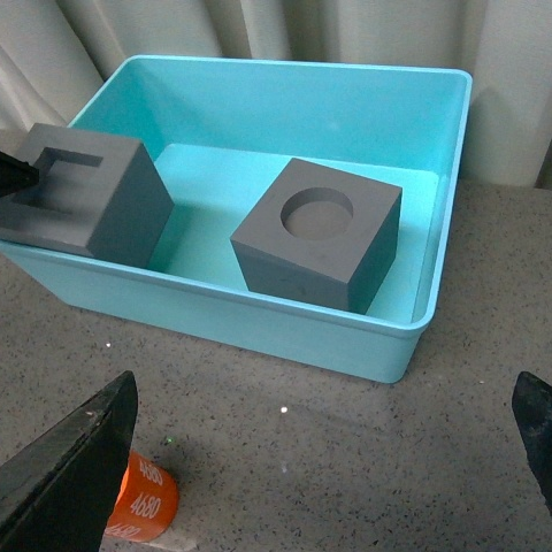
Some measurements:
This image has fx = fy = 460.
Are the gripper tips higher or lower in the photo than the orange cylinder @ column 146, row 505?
higher
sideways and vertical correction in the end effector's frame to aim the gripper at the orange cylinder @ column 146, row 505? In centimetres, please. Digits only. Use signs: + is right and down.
-8.3, 16.9
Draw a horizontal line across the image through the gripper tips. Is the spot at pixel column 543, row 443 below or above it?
below
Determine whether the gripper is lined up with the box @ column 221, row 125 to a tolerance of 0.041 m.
no
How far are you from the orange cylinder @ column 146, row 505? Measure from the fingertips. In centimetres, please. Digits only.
20.6
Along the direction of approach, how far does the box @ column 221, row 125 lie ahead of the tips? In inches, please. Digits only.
16.6
